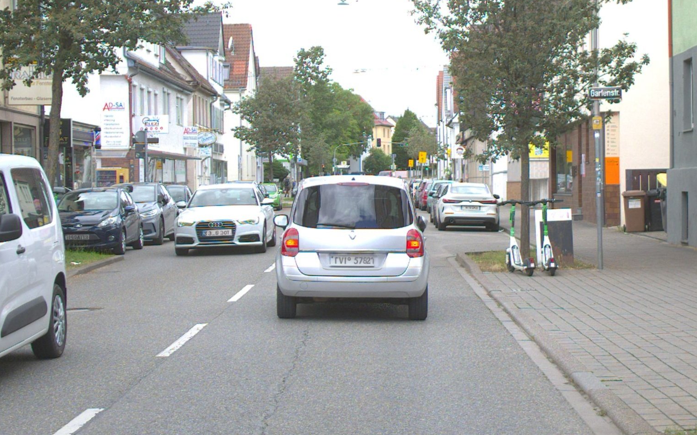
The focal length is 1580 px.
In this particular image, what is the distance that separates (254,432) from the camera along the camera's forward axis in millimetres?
9646

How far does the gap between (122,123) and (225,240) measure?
1117 inches

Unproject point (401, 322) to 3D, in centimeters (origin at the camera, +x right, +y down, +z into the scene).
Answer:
(57, 113, 1695)

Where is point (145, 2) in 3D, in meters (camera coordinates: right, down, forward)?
(-3.56, -3.74, 27.48)

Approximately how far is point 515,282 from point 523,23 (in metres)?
6.09

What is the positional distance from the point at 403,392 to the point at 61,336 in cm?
333

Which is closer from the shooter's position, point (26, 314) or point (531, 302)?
point (26, 314)

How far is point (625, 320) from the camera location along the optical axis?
17.1 meters

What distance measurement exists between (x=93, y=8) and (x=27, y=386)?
17244mm

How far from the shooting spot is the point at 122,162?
196ft

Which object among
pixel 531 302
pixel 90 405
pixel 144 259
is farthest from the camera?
pixel 144 259

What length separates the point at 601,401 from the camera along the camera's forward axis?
11.2 metres

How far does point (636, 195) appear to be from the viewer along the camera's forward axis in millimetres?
43713

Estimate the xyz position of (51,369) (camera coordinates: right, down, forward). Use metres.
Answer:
(-2.46, 1.25, 13.04)

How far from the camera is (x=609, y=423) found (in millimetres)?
10298

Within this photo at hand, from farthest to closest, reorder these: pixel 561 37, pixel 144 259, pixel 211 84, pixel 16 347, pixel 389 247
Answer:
pixel 211 84 > pixel 144 259 > pixel 561 37 > pixel 389 247 > pixel 16 347

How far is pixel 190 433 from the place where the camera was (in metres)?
9.72

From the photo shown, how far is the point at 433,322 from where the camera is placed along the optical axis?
1663cm

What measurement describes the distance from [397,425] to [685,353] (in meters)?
4.63

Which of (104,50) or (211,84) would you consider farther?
(211,84)

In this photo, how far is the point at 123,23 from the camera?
91.1 feet

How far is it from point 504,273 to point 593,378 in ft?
43.1

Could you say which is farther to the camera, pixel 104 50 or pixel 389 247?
pixel 104 50
